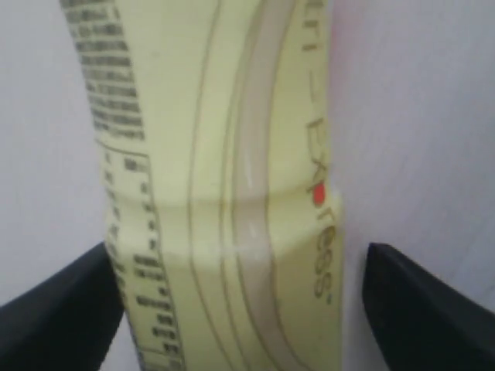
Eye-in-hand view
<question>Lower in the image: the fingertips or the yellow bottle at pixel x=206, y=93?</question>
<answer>the fingertips</answer>
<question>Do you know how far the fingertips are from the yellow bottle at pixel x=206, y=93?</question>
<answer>6.9 cm</answer>
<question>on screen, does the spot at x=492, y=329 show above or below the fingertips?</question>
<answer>below</answer>
